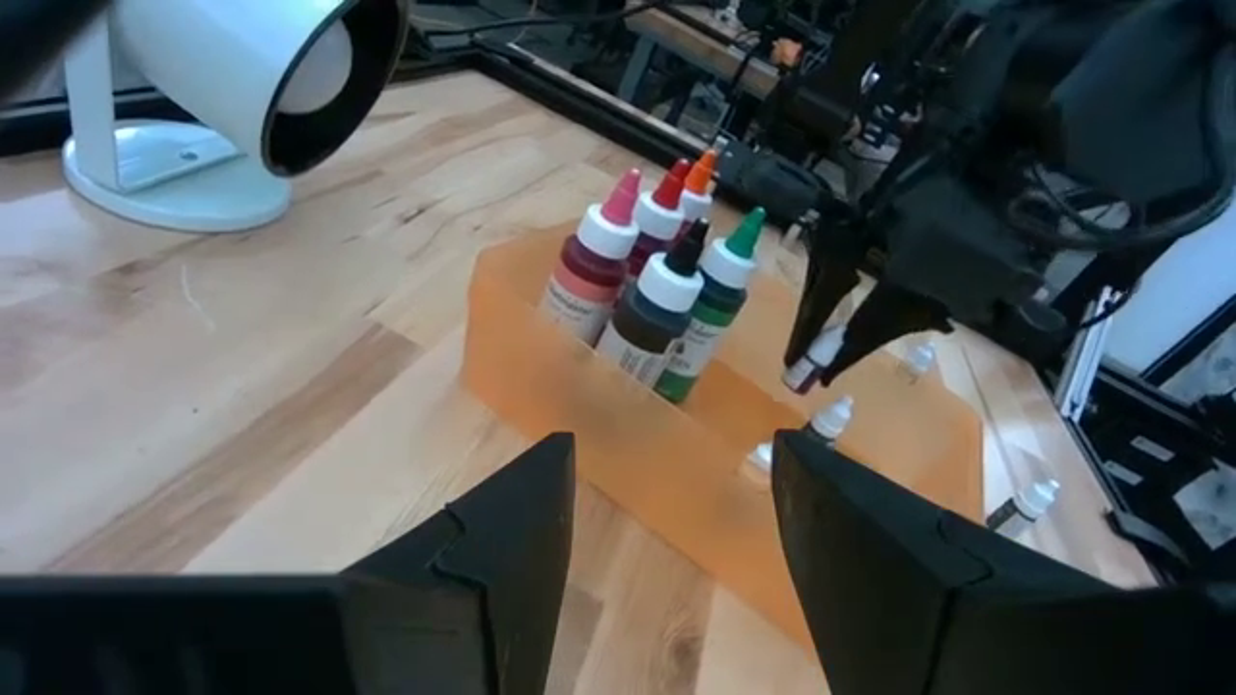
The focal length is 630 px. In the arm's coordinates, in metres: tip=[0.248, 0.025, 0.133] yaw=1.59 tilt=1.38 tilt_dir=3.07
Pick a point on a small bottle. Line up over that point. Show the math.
Small bottle: at (800, 375)
Spot straight below the gripper: below the image
Gap right in the image ≈ 0.143 m
Gap up in the image ≈ 0.228 m
Image right, in the arm's axes = (cos(yaw), sin(yaw)) = (cos(1.59), sin(1.59)) = (-0.019, 1.000)
Image up, in the arm's axes = (-sin(yaw), cos(yaw)) = (-1.000, -0.019)
Move = gap right * image right + gap up * image up = 0.143 * (-0.019, 1.000) + 0.228 * (-1.000, -0.019) = (-0.231, 0.139) m
New position = tip + move = (0.248, 0.025) + (-0.231, 0.139) = (0.017, 0.164) m
Distance to move = sqrt((-0.231)^2 + 0.139^2) = 0.270 m
Already lined up (within 0.02 m)? 0.270 >= 0.02, so no
